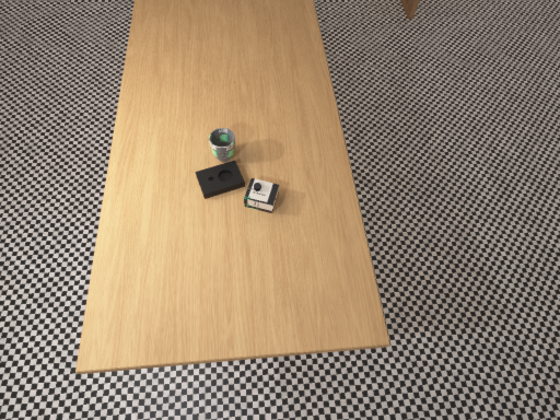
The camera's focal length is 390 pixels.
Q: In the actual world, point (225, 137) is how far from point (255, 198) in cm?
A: 19.7
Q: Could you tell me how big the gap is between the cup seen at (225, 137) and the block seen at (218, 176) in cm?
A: 1.0
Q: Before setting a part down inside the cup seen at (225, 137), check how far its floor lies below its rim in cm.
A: 7.1
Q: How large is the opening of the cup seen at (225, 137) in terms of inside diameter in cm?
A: 5.9
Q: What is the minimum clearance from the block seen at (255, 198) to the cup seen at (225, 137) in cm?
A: 8.8
